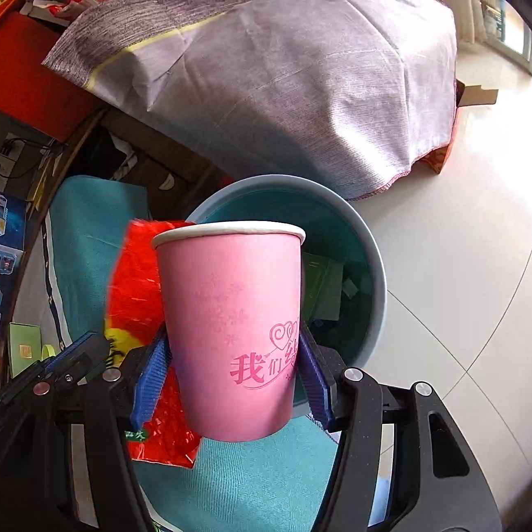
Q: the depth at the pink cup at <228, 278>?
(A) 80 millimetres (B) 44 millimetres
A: A
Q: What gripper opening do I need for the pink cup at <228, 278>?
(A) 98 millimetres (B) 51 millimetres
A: B
